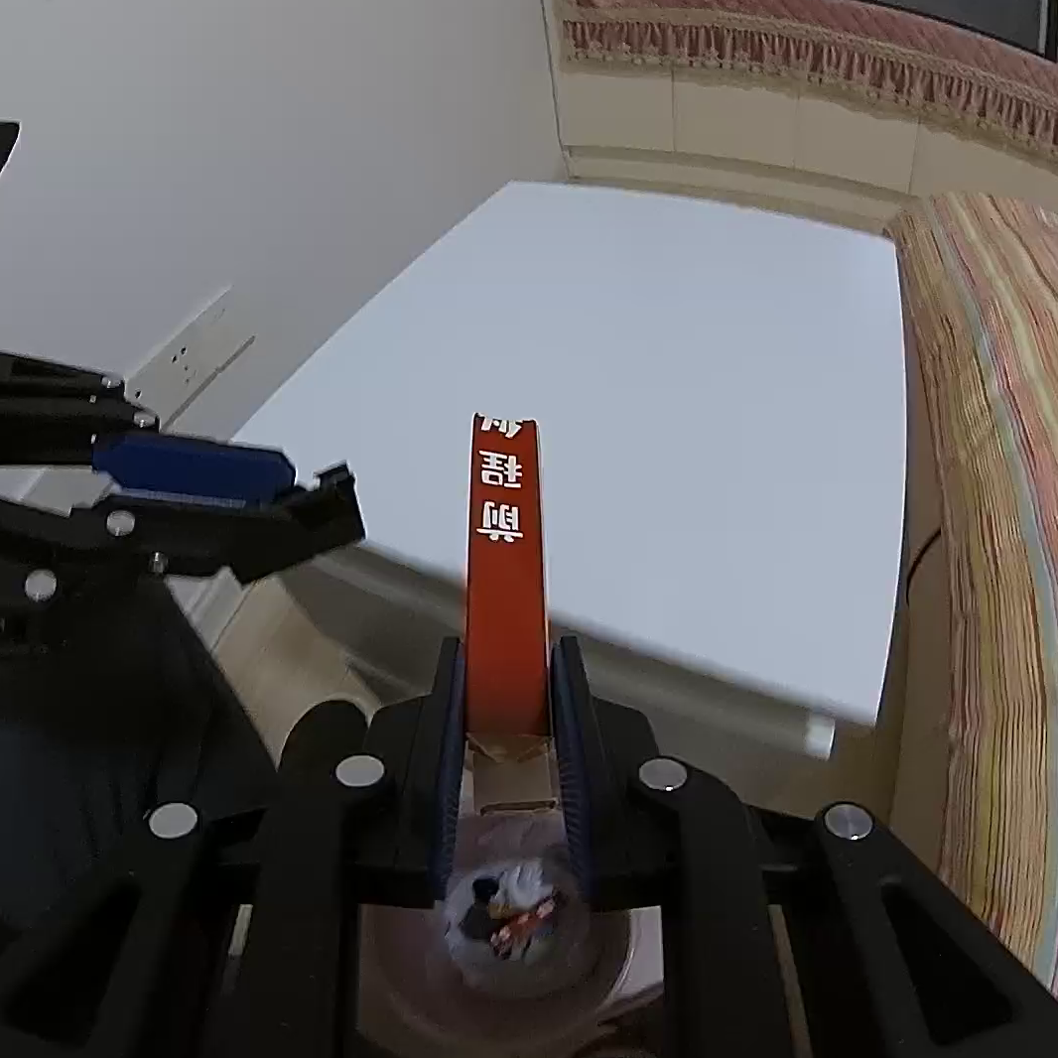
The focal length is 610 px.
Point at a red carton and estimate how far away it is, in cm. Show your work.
Position in the image: (504, 559)
Opposite edges: (465, 586), (545, 586)
Span in the image = 545 - 465 = 80 px
Physical span ≈ 1.6 cm
Distance = focal length * physical span / span in the image = 610 * 1.6 / 80 = 12.2 cm
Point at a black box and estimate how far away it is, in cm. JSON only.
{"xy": [331, 523], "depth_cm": 15.4}
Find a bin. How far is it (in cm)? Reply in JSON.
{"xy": [504, 975], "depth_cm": 47.5}
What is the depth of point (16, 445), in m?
0.140
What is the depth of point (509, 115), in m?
1.273
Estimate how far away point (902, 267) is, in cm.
66.4
